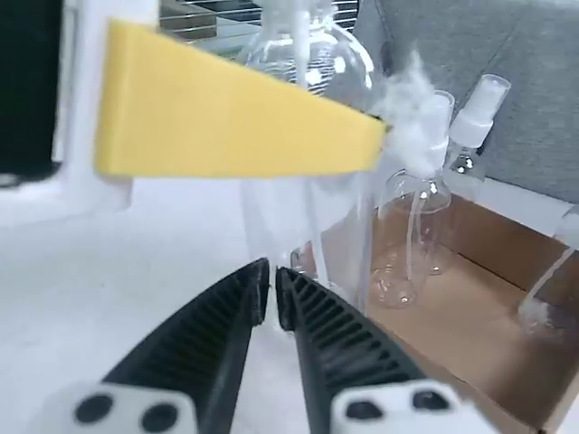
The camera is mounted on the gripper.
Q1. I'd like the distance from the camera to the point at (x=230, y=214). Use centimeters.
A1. Approx. 37.5cm.

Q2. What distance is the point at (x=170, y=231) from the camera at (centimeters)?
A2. Approx. 34.7cm.

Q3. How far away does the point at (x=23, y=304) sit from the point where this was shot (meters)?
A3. Approx. 0.268m.

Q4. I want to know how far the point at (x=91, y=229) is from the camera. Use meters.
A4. Approx. 0.340m.

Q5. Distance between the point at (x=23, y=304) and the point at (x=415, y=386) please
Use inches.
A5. Approx. 10.9in.

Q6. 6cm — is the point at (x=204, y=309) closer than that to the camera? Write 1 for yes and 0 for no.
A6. 0

